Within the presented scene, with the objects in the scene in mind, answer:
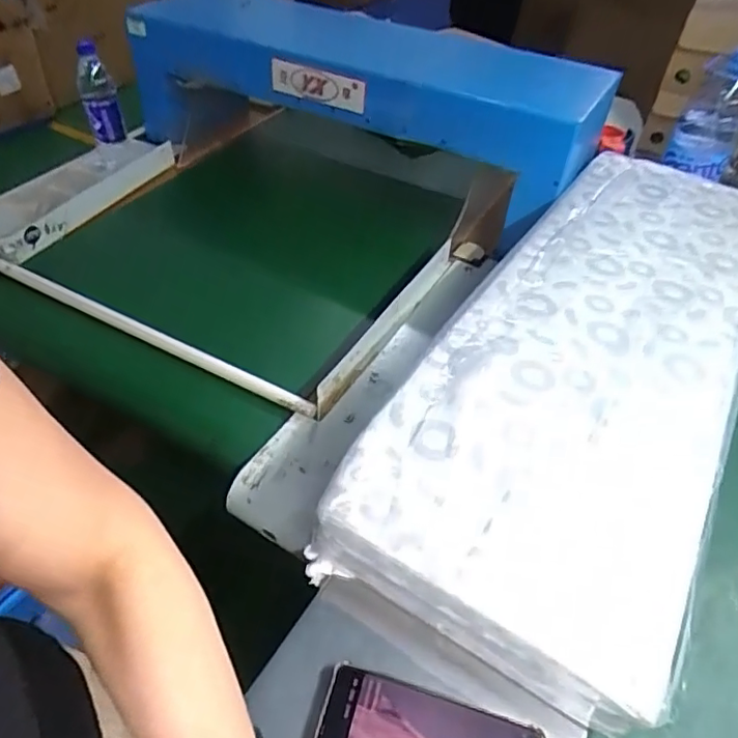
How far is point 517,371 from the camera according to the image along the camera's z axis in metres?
0.653

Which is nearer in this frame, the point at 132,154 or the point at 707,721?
the point at 707,721

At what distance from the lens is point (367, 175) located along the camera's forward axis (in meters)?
1.229

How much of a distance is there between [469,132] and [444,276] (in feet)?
0.765

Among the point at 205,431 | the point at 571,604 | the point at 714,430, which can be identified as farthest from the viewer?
the point at 205,431

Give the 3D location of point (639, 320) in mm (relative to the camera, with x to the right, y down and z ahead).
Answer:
(326, -58, 737)

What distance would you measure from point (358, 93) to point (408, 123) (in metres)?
0.096

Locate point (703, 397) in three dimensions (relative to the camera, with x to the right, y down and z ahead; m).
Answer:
(0.358, 0.031, 0.654)

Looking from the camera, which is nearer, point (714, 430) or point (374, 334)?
point (714, 430)

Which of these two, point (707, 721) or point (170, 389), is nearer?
point (707, 721)

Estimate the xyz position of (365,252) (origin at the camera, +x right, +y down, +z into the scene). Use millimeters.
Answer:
(-8, -217, 1117)

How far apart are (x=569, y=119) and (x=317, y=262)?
50.5 centimetres

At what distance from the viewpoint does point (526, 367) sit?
0.660 metres

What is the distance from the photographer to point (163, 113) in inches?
47.01

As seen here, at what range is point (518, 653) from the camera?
463mm

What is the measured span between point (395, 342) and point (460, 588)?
0.461 metres

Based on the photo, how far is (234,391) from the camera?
0.791 meters

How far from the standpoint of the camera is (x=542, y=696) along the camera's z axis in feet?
1.554

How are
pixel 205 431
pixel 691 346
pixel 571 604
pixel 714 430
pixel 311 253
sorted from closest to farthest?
pixel 571 604 → pixel 714 430 → pixel 691 346 → pixel 205 431 → pixel 311 253

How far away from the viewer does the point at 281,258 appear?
1.172m

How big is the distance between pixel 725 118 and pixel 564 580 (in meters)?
0.940

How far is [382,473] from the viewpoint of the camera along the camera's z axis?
53.2 centimetres

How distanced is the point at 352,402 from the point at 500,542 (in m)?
0.330
